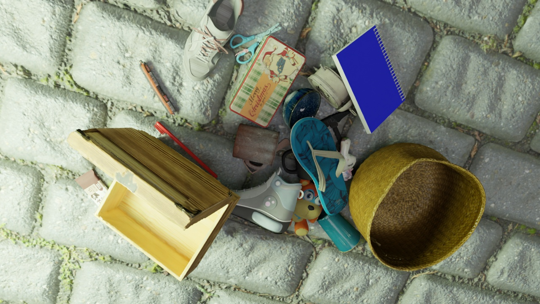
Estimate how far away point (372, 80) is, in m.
0.933
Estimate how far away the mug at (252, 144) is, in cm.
98.3
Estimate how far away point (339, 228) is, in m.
1.053
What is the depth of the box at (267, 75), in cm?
94.7
